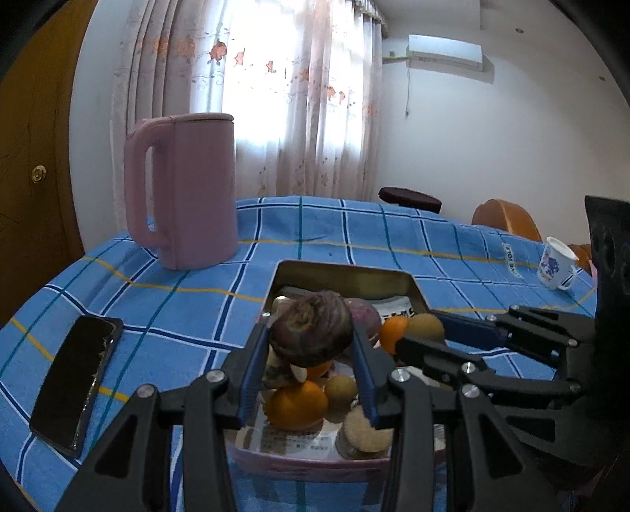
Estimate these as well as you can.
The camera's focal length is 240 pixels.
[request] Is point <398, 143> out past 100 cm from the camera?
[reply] Yep
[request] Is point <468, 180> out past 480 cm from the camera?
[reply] Nope
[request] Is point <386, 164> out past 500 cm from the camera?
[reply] Nope
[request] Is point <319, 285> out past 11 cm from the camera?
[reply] Yep
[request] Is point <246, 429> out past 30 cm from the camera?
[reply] Nope
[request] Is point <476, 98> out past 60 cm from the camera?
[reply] Yep
